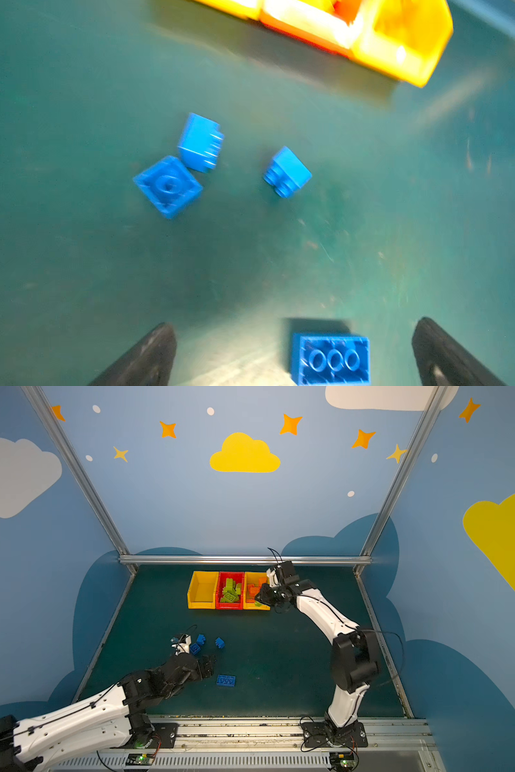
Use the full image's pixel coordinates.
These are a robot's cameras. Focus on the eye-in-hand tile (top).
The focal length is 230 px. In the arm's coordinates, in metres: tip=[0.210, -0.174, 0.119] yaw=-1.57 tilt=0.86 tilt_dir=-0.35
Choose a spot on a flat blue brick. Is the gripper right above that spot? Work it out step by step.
Flat blue brick: at (331, 359)
Spot straight below the gripper: (237, 304)
Gap right in the image: about 0.075 m
Gap up in the image: about -0.041 m
Image right, in the arm's axes = (cos(yaw), sin(yaw)) = (cos(-1.57), sin(-1.57)) = (0.001, -1.000)
Image up, in the arm's axes = (-sin(yaw), cos(yaw)) = (1.000, 0.001)
Move = gap right * image right + gap up * image up = 0.075 * (0.001, -1.000) + (-0.041) * (1.000, 0.001) = (-0.041, -0.075) m
New position = tip + move = (0.210, -0.174) + (-0.041, -0.075) = (0.169, -0.249) m
Length of the move = sqrt((-0.041)^2 + (-0.075)^2) = 0.085 m
Lined up (within 0.02 m)? 0.085 >= 0.02, so no
